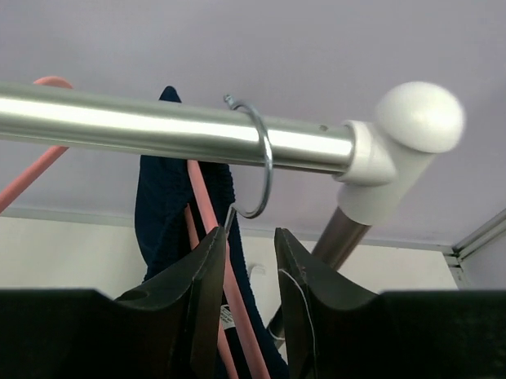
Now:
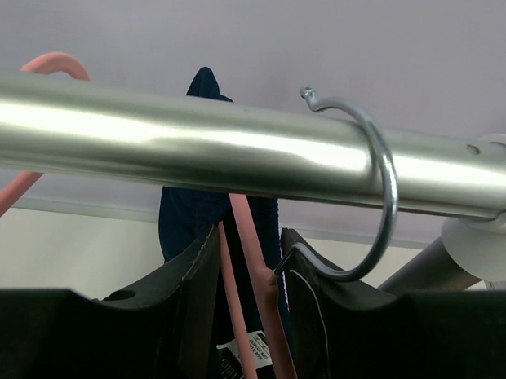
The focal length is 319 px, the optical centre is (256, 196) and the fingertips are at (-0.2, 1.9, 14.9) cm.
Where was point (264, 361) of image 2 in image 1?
[229, 324]
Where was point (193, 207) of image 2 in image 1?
[164, 200]
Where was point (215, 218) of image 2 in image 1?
[181, 204]
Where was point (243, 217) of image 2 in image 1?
[204, 203]
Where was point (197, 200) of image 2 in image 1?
[167, 193]
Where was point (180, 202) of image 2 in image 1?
[153, 198]
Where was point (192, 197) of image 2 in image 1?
[162, 192]
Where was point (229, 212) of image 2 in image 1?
[193, 199]
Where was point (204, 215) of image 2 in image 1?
[173, 204]
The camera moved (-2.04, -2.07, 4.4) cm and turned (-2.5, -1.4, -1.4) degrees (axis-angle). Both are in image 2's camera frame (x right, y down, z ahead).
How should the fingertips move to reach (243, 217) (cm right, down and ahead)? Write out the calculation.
Same point in image 1: (204, 203)
Lens distortion: small
With the camera's turn undone = (204, 203) rotated by (2.5, 1.4, 1.4) degrees = (212, 188)
Parallax in x = 212 - 243 = -31 px
Pixels from centre = 212 - 256 = -44 px
Depth = (focal length × move right - pixels from centre × move ahead) / parallax = (319 × (-2.04) - (-44) × 4.4) / (-31) = (-650.76 - (-193.6)) / (-31) = -457.16 / (-31) = 14.7 cm
Right of the camera = (x - centre x) × depth / focal length = (243 - 256) × 14.7 / 319 = -0.6 cm
Down from the camera = (y - centre y) × depth / focal length = (217 - 196) × 14.7 / 319 = 1.0 cm
Offset = (right, down, depth) - fingertips = (-0.6, 1.0, 14.7) - (-0.2, 1.9, 14.9) = (-0.4, -0.9, -0.2) cm
Between the fingers? maybe
